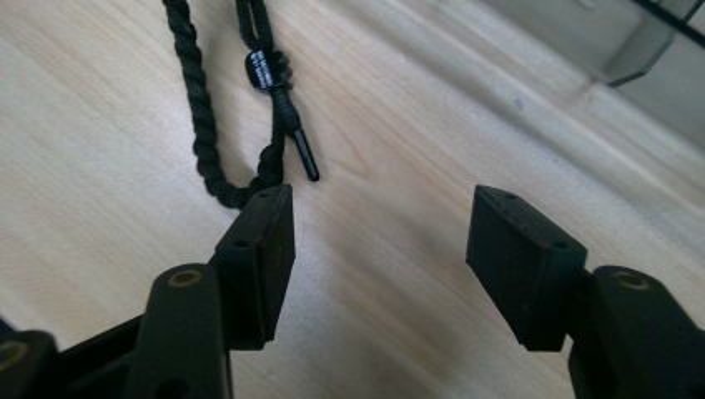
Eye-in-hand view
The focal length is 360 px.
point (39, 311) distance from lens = 14.3 cm
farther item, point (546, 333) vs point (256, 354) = point (256, 354)
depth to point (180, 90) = 12.9 cm
